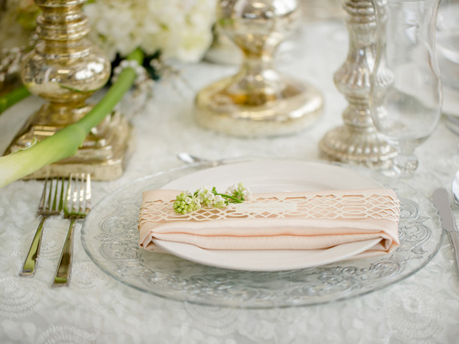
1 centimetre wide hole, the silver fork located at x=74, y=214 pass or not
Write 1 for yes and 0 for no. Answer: 0
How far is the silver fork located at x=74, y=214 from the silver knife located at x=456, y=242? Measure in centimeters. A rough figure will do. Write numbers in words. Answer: thirty-six centimetres
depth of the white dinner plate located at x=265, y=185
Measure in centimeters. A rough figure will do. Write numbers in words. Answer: eighty centimetres
